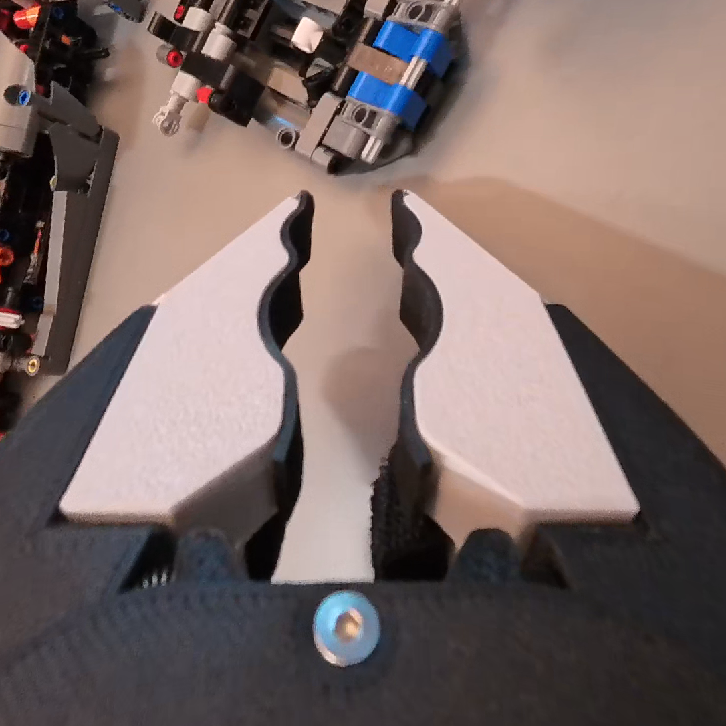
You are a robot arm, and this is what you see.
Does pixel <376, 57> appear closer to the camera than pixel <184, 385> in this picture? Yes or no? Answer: No
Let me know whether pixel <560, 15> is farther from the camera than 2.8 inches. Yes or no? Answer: Yes
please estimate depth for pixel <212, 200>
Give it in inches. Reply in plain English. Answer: 7.5 inches or so.
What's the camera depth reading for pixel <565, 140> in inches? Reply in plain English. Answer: Its depth is about 5.6 inches.
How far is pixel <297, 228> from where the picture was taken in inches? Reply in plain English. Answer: Close to 4.6 inches.
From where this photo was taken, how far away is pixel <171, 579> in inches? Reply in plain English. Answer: Its depth is about 2.7 inches.
